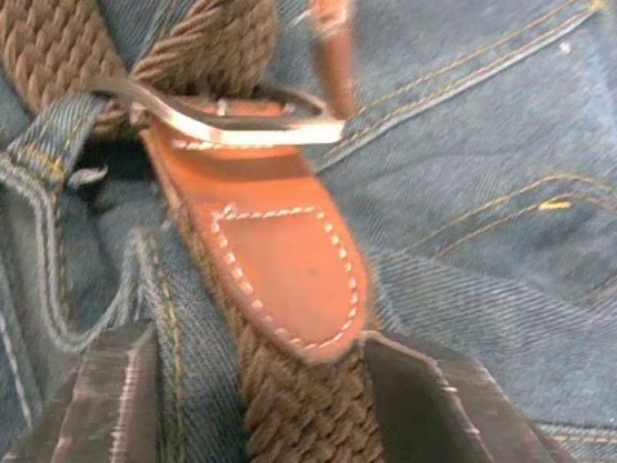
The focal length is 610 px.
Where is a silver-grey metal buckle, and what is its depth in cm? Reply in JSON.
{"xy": [230, 129], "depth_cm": 11.2}
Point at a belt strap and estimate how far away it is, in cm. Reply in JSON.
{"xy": [314, 451], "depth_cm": 9.5}
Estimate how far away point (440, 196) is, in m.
0.17
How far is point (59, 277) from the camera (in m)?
0.11
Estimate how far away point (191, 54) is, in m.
0.12
